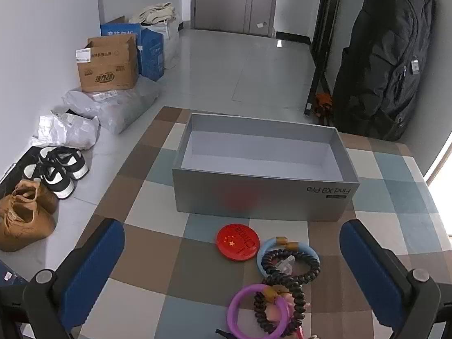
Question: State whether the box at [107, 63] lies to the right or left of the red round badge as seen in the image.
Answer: left

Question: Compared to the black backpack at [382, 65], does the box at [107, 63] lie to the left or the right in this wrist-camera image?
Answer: left

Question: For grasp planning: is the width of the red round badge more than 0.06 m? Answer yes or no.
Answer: no

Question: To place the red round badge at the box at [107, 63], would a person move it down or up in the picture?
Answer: up

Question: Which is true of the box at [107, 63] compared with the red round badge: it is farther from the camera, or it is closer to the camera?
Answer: farther

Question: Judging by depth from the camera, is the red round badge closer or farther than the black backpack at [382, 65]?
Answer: closer

